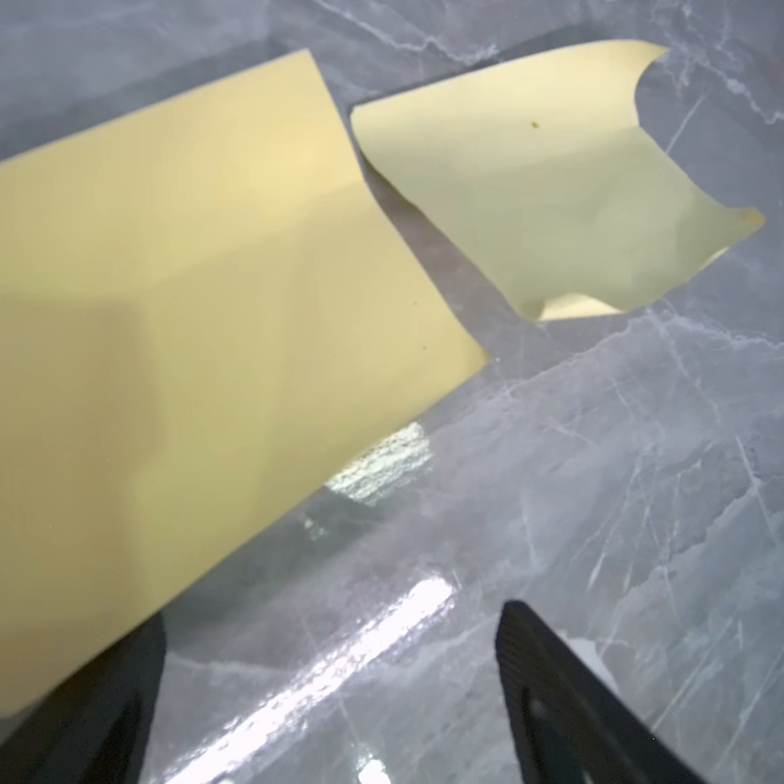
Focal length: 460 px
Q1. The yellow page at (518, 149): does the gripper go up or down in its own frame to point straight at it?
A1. Up.

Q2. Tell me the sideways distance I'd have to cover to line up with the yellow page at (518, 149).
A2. Right by 5.2 cm.

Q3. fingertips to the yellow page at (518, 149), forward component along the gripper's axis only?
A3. 7.8 cm.

